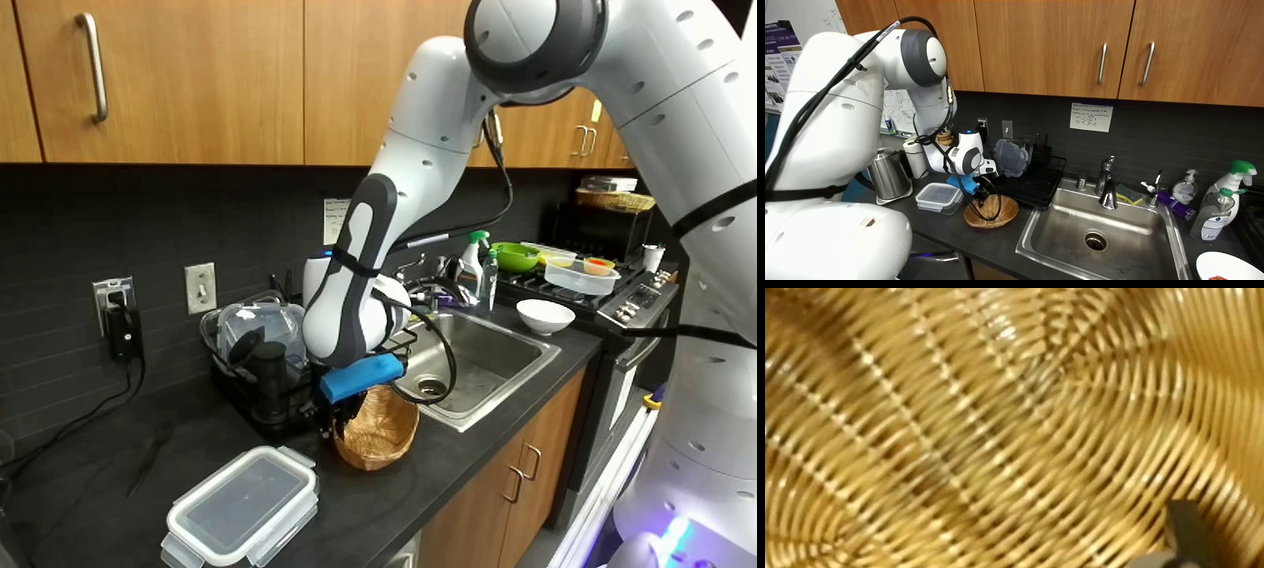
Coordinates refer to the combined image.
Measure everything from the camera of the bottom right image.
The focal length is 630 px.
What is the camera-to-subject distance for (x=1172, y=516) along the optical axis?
0.511 ft

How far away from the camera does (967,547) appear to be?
191 millimetres

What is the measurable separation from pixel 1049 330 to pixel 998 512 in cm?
5.5

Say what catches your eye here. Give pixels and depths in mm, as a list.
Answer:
- woven bowl (975, 430): 191 mm

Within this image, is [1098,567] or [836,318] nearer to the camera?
[1098,567]

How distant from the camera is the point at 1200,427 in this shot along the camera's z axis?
0.159 meters

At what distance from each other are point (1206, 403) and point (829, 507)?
11.7 cm

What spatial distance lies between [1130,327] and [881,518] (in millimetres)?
94

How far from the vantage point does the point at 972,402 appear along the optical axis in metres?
0.190

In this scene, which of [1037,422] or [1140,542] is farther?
[1037,422]

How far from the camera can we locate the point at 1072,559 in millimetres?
176

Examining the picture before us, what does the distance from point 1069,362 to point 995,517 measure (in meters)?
0.050

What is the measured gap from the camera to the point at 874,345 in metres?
0.192

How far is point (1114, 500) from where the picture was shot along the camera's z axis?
0.174m

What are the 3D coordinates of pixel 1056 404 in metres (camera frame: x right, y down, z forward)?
(0.012, -0.007, 0.184)

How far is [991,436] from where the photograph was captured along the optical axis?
190 mm

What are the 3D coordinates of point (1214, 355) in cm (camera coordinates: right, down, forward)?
(4.9, -1.8, 15.3)

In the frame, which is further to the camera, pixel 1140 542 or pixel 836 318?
pixel 836 318
